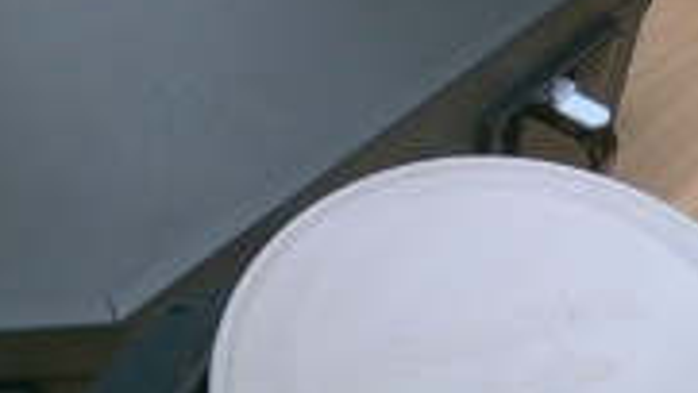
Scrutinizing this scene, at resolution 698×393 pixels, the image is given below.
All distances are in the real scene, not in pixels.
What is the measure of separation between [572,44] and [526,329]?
26.4 cm

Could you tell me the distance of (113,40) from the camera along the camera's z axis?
31.8 centimetres

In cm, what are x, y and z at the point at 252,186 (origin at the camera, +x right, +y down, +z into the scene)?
(-2.9, -0.2, 26.0)

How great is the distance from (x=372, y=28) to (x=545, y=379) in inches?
10.35

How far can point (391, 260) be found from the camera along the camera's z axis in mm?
75

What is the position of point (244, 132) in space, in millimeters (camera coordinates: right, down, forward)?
(-33, -20, 279)

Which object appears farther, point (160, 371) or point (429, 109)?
point (429, 109)

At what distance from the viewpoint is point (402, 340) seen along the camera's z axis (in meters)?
0.069

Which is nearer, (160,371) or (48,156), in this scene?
(160,371)

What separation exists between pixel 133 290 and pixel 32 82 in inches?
5.30

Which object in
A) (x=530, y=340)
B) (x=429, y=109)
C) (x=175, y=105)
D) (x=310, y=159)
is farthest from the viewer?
(x=175, y=105)

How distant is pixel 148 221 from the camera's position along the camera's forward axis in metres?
0.252

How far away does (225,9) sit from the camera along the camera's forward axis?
1.084 feet

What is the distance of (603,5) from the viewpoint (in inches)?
12.64

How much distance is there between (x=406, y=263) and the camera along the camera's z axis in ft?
0.245

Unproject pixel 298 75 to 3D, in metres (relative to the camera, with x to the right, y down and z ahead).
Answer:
(-0.017, -0.041, 0.299)

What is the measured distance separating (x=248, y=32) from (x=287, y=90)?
38 millimetres

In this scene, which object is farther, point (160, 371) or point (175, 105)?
point (175, 105)

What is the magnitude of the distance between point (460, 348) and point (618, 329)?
0.014 metres

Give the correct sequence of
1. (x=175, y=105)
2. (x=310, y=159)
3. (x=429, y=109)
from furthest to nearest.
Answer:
(x=175, y=105) → (x=429, y=109) → (x=310, y=159)

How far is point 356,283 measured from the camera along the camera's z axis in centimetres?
7.3

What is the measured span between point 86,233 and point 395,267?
19.3cm

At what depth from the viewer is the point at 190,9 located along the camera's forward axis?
0.331 meters
